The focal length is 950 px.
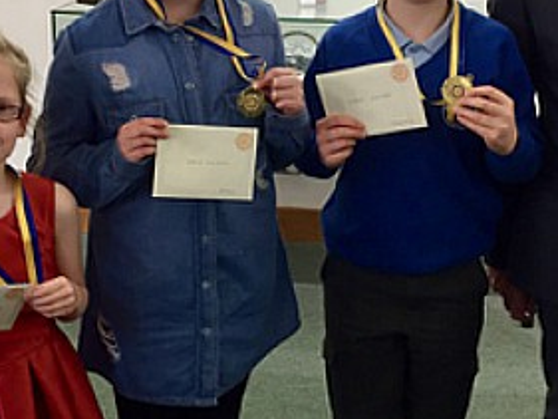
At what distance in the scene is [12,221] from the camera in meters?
1.68

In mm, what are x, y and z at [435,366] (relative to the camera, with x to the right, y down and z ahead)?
(331, 330, 2056)

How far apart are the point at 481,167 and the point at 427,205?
0.14m

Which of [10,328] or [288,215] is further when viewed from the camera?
[288,215]

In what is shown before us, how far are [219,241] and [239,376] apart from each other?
0.91 ft

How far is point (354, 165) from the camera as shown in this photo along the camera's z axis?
6.44 feet

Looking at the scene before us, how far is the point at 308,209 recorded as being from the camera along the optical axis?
4.67 m

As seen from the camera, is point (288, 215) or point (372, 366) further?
point (288, 215)

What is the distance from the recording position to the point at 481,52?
185cm

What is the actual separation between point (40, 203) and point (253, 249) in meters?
0.41

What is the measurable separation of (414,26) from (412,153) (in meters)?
0.25

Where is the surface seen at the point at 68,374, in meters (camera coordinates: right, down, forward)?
(-0.39, 0.30, 1.77)

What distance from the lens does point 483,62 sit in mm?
1850

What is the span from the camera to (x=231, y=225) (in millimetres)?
1802

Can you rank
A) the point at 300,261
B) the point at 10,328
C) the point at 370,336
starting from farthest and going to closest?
the point at 300,261 > the point at 370,336 > the point at 10,328

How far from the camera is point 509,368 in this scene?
11.9 ft

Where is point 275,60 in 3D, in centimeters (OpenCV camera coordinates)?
(-1, -29, 184)

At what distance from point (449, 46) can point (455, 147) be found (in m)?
0.20

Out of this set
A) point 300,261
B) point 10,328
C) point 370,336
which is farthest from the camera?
point 300,261

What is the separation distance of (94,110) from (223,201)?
0.30 meters

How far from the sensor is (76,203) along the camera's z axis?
5.82 feet

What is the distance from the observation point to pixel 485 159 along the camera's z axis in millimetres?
1904
